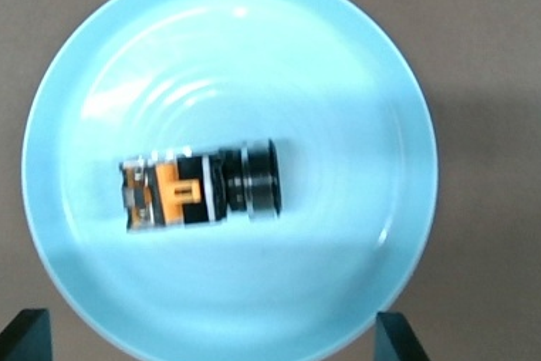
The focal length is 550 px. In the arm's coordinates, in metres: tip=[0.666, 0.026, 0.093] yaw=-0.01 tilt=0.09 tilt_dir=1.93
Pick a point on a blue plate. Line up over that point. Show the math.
Blue plate: pixel (209, 56)
Where the gripper would land: (232, 263)
Gap right in the image ≈ -0.009 m
Gap up in the image ≈ 0.098 m
Image right, in the arm's axes = (cos(yaw), sin(yaw)) = (cos(-0.01), sin(-0.01)) = (1.000, -0.010)
Image up, in the arm's axes = (-sin(yaw), cos(yaw)) = (0.010, 1.000)
Move = gap right × image right + gap up × image up = -0.009 × (1.000, -0.010) + 0.098 × (0.010, 1.000) = (-0.008, 0.098) m
Goal = tip + move = (0.666, 0.026) + (-0.008, 0.098) = (0.658, 0.124) m
Length of the move = √((-0.008)² + 0.098²) = 0.098 m
Lined up already (within 0.02 m)? 0.098 ≥ 0.02, so no
